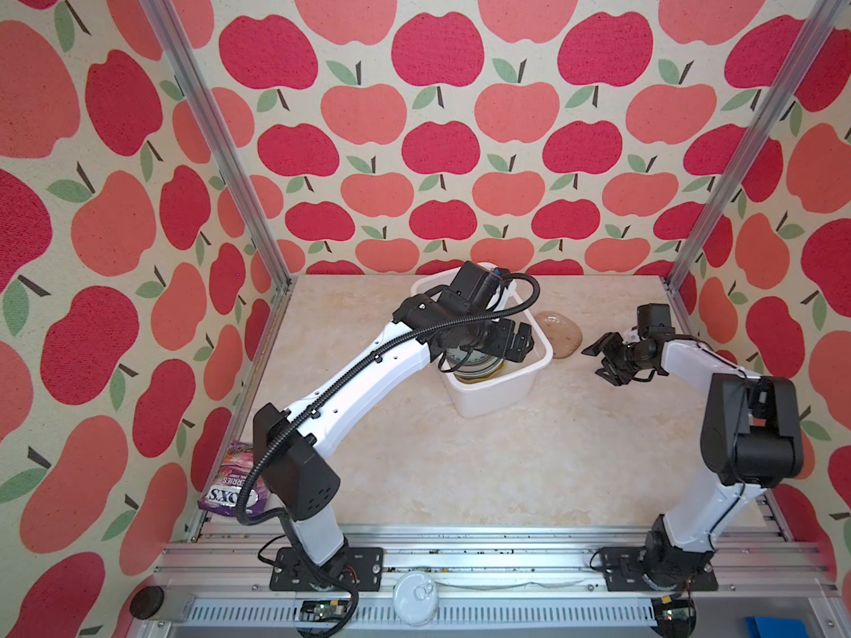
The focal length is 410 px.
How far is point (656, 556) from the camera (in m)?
0.676
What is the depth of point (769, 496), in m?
0.886
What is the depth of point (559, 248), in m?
1.197
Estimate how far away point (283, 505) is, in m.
0.473
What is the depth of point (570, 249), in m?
1.193
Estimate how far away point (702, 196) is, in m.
1.054
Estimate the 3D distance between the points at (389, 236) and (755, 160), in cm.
91.6
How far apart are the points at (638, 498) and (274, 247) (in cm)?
111.6
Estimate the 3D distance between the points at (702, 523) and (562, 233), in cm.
78.3
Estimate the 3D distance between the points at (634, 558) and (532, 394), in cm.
37.7
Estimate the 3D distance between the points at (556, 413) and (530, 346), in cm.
30.6
